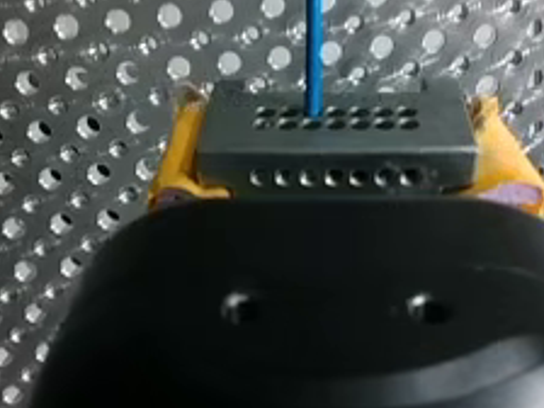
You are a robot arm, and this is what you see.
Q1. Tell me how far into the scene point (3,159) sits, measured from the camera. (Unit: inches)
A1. around 12.0 in

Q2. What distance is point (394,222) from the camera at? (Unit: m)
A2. around 0.080 m

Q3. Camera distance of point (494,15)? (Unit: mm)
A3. around 274 mm

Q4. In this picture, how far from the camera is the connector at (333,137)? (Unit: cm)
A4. around 11.4 cm

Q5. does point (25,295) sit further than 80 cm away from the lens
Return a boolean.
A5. false

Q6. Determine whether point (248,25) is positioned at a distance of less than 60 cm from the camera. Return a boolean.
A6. true

